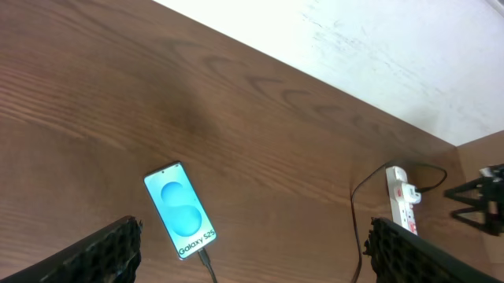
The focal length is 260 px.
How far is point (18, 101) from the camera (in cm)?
37.8
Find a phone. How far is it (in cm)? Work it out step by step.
Position in the image: (183, 215)
Edge pixels: (161, 169), (199, 249)
Span in the image = sqrt((199 - 161)^2 + (249 - 169)^2) = 89 px
Actual span ≈ 14.7 cm
Depth = focal length * actual span / span in the image = 260 * 14.7 / 89 = 42.9 cm
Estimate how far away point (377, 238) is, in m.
0.089
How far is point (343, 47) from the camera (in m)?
0.630
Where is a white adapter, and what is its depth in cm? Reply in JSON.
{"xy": [405, 196], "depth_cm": 63.9}
